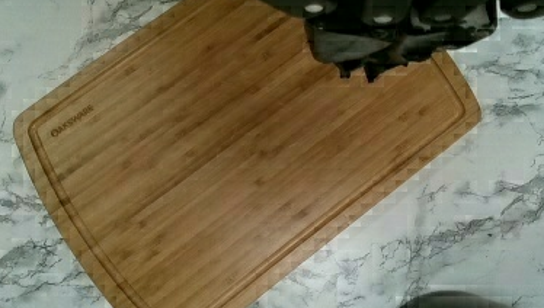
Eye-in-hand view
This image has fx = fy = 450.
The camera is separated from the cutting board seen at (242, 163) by 45 cm.
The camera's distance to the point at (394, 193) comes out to 46 cm.
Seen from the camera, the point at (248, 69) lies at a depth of 47 cm.
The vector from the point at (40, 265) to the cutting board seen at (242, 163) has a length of 22 cm.
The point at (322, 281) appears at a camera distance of 45 cm.
